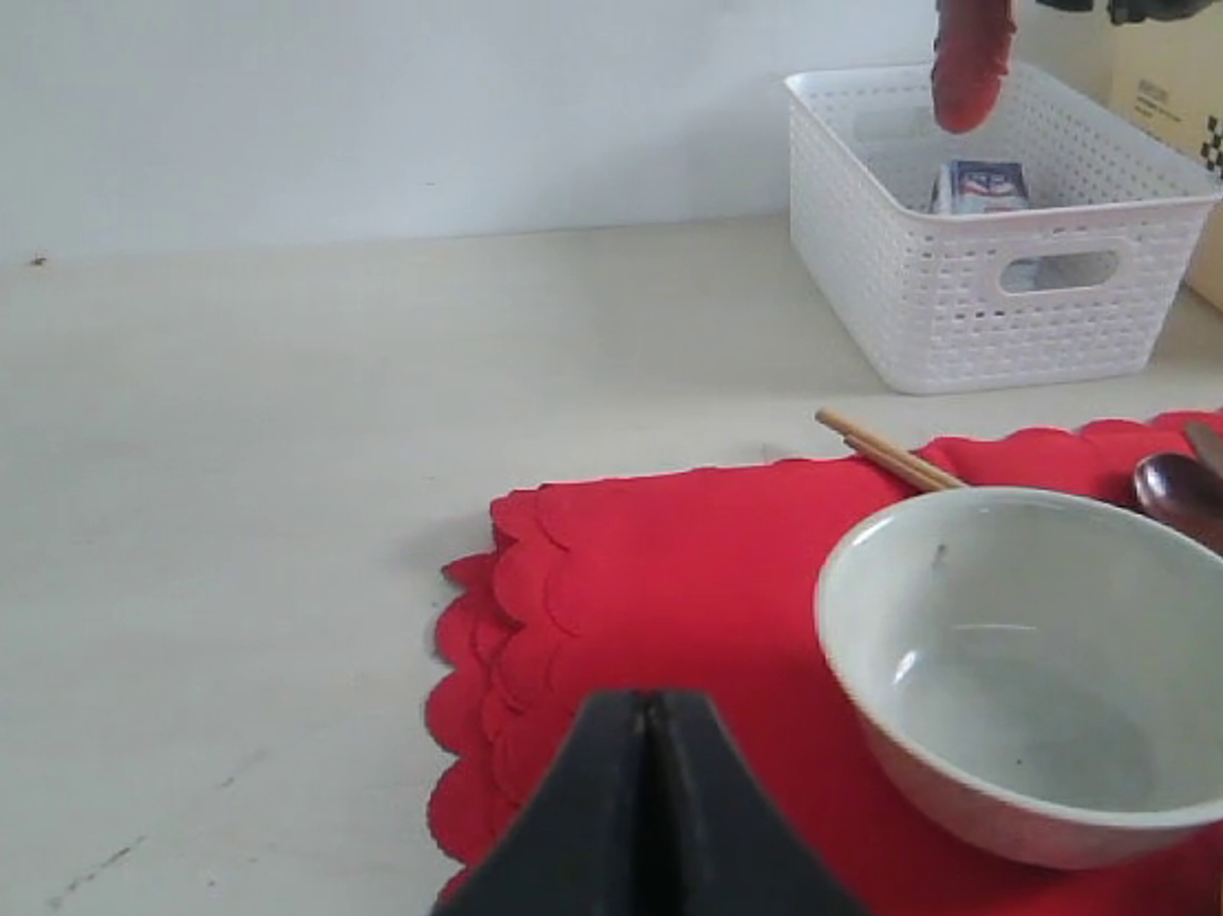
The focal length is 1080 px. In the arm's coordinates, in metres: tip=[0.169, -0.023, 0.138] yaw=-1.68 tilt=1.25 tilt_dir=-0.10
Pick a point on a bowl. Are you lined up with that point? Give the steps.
Bowl: pixel (1071, 683)
Where the gripper would land, going straight down: below the picture
Error right in the picture ≈ 0.132 m
Error up in the picture ≈ 0.157 m
Picture right, in the arm's axes = (cos(yaw), sin(yaw)) = (cos(-1.68), sin(-1.68)) = (-0.109, -0.994)
Picture up, in the arm's axes = (-sin(yaw), cos(yaw)) = (0.994, -0.109)
Move = error right · picture right + error up · picture up = 0.132 · (-0.109, -0.994) + 0.157 · (0.994, -0.109) = (0.142, -0.148) m
Target = tip + move = (0.169, -0.023) + (0.142, -0.148) = (0.311, -0.171) m
Distance to move = √(0.142² + (-0.148)²) = 0.205 m
Lined up (within 0.02 m)? 0.205 ≥ 0.02, so no
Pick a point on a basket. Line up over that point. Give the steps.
Basket: pixel (915, 281)
Where the gripper would land, going straight down: below the picture
Error right in the picture ≈ 0.111 m
Error up in the picture ≈ 0.343 m
Picture right, in the arm's axes = (cos(yaw), sin(yaw)) = (cos(-1.68), sin(-1.68)) = (-0.109, -0.994)
Picture up, in the arm's axes = (-sin(yaw), cos(yaw)) = (0.994, -0.109)
Move = error right · picture right + error up · picture up = 0.111 · (-0.109, -0.994) + 0.343 · (0.994, -0.109) = (0.329, -0.148) m
Target = tip + move = (0.169, -0.023) + (0.329, -0.148) = (0.498, -0.171) m
Distance to move = √(0.329² + (-0.148)²) = 0.361 m
Lined up before the move (within 0.02 m)? 0.361 ≥ 0.02, so no
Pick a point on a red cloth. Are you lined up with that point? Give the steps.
Red cloth: pixel (674, 579)
Where the gripper would land, going straight down: below the picture
Error right in the picture ≈ 0.006 m
Error up in the picture ≈ 0.208 m
Picture right, in the arm's axes = (cos(yaw), sin(yaw)) = (cos(-1.68), sin(-1.68)) = (-0.109, -0.994)
Picture up, in the arm's axes = (-sin(yaw), cos(yaw)) = (0.994, -0.109)
Move = error right · picture right + error up · picture up = 0.006 · (-0.109, -0.994) + 0.208 · (0.994, -0.109) = (0.206, -0.029) m
Target = tip + move = (0.169, -0.023) + (0.206, -0.029) = (0.375, -0.052) m
Distance to move = √(0.206² + (-0.029)²) = 0.208 m
Lined up (within 0.02 m)? 0.208 ≥ 0.02, so no
